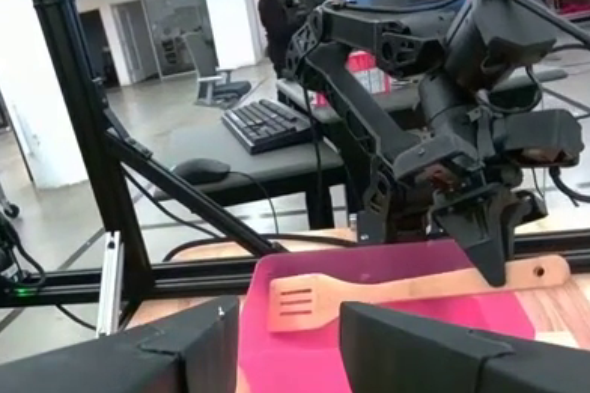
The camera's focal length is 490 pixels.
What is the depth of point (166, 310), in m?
0.652
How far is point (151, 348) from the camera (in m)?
0.063
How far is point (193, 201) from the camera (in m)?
0.605
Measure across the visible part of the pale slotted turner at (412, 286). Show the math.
Actual size ≈ 29.5 cm
Edges: (270, 307), (566, 265)
Size in pixels = sqrt((566 - 270)^2 + (307 - 265)^2) = 299 px
